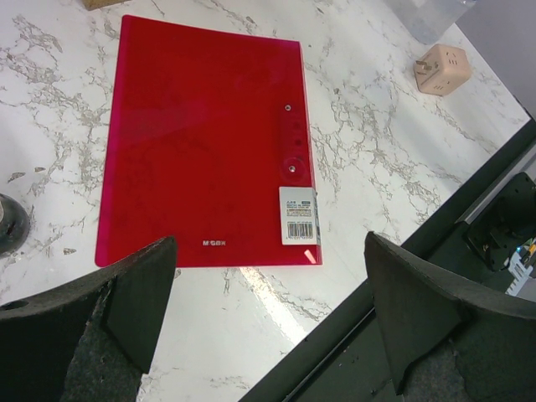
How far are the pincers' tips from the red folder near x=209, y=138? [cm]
27.1 centimetres
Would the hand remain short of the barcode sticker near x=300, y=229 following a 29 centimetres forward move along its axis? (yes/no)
no
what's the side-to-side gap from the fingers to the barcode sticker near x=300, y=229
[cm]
right 3.4 centimetres
